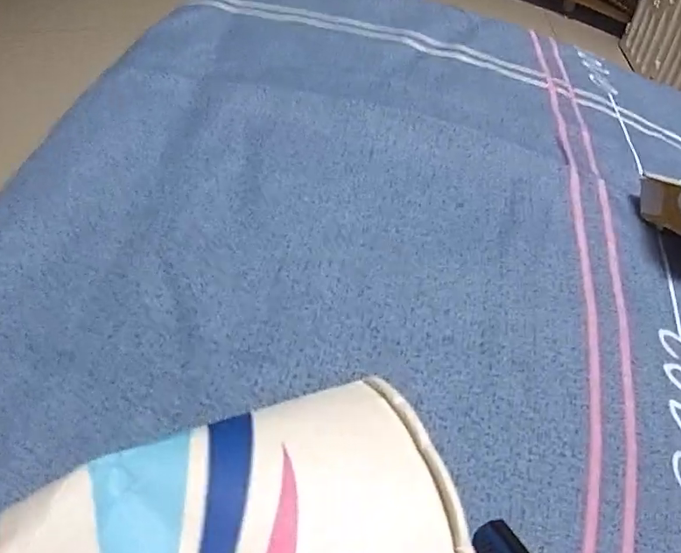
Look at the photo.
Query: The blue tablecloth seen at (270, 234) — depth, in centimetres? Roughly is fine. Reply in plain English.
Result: The camera's distance to the blue tablecloth seen at (270, 234) comes out to 17 centimetres.
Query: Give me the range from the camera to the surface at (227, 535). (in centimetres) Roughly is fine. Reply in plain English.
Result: Along the camera's viewing axis, the surface at (227, 535) is 8 centimetres out.
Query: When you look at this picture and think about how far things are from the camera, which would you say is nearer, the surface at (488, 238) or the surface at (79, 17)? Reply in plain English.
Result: For the surface at (488, 238) versus the surface at (79, 17), closer to the camera is the surface at (488, 238).
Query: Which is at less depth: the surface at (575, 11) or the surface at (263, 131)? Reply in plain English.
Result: Between the surface at (575, 11) and the surface at (263, 131), the one closer to the camera is the surface at (263, 131).
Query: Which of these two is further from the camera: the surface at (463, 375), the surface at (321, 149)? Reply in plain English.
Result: For the surface at (463, 375) versus the surface at (321, 149), the deeper object is the surface at (321, 149).
